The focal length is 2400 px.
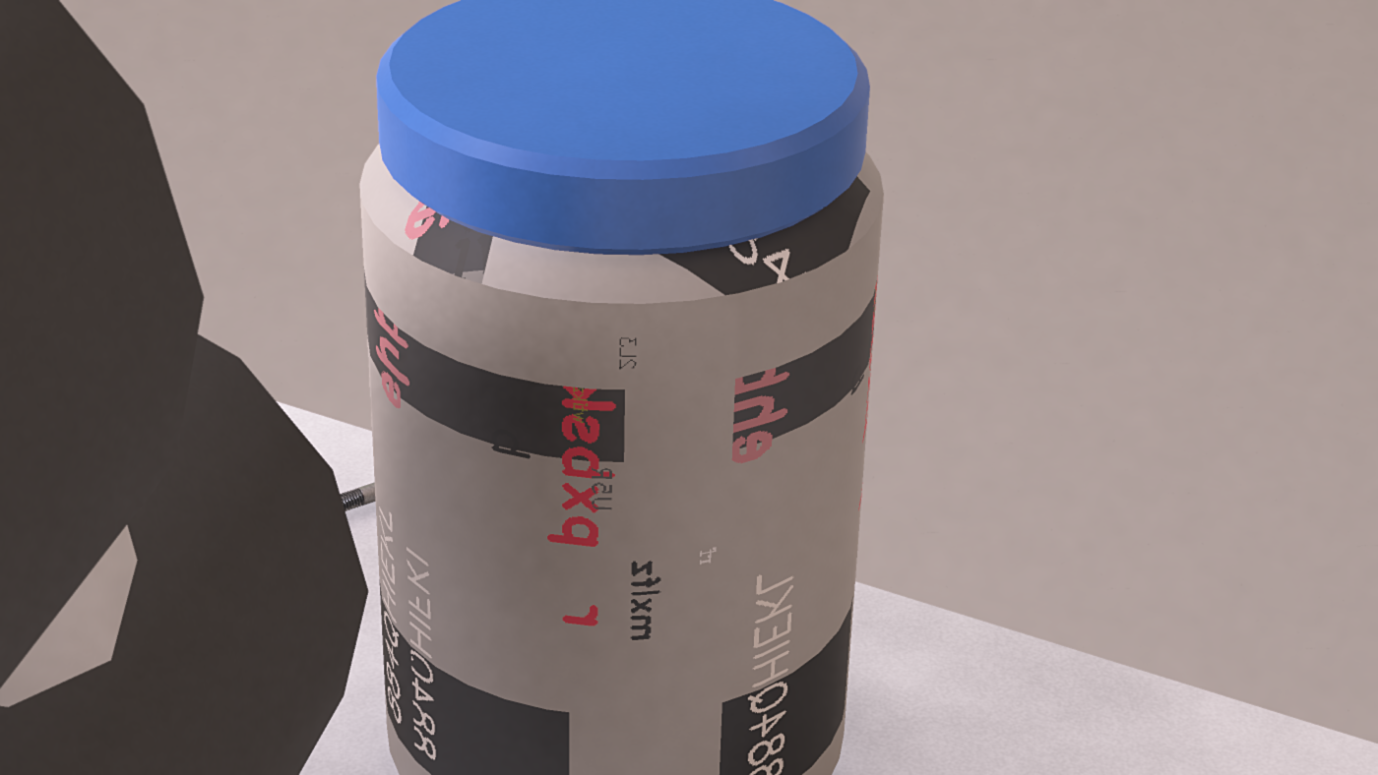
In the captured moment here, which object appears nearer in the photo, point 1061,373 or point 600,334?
point 600,334

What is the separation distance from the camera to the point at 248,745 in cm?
28.9

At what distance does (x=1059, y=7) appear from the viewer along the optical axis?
3.068 m

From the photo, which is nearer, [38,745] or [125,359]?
[125,359]

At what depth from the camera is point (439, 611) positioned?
383 mm

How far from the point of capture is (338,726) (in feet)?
1.434

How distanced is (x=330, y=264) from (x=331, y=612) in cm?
213.1

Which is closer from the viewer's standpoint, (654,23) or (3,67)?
(3,67)

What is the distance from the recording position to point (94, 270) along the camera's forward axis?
0.203m

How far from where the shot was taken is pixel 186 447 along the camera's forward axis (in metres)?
0.294

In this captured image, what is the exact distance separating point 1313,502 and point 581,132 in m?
1.829

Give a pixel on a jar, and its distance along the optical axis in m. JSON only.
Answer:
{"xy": [619, 385], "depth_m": 0.349}

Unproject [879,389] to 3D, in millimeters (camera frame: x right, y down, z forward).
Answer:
(177, 2, 2227)

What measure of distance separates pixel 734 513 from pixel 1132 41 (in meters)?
2.702

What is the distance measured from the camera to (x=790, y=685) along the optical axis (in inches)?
15.43

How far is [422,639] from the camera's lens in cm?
39.0

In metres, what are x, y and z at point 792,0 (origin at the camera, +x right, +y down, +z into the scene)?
(0.133, -0.495, 3.066)

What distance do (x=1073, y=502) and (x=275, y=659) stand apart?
5.960ft
